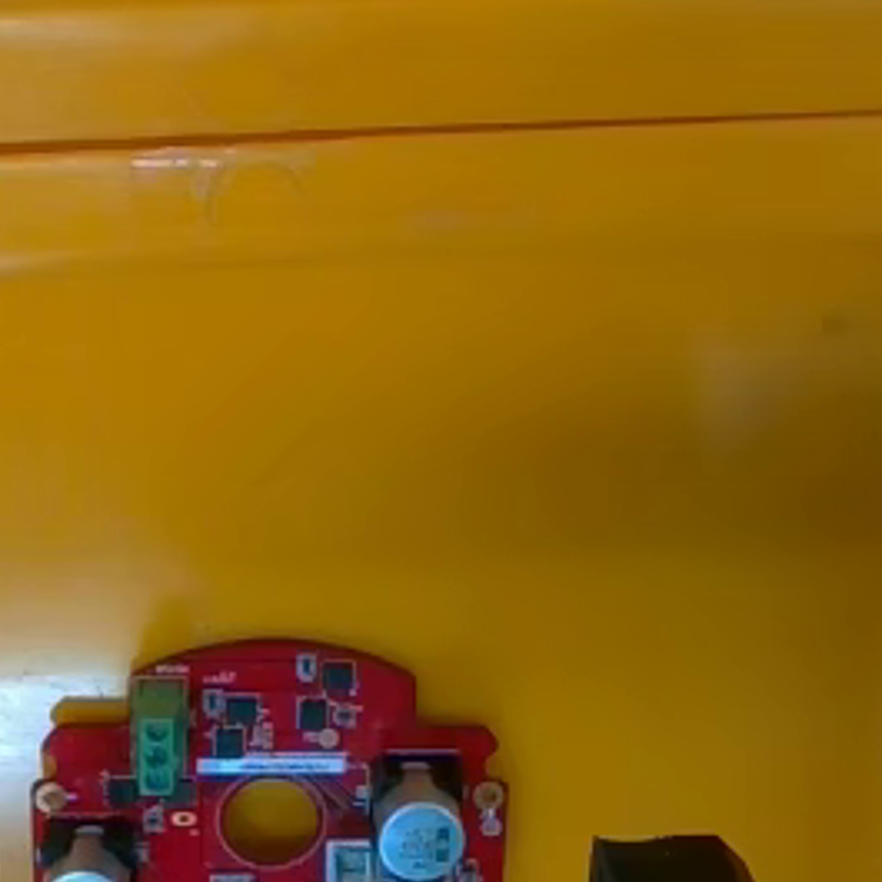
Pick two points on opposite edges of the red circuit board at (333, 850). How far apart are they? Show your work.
Real size ≈ 9.0 cm
Edge pixels: (34, 850), (504, 850)
Size in pixels = 504 - 34 = 470 px
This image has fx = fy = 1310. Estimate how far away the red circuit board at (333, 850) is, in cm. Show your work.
Depth = focal length × real size / size in pixels = 1310 × 9.0 / 470 = 25.1 cm
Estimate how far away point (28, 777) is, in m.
0.256
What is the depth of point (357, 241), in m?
0.151
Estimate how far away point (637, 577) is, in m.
0.244
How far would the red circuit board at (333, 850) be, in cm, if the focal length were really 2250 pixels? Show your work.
Depth = focal length × real size / size in pixels = 2250 × 9.0 / 470 = 43.1 cm
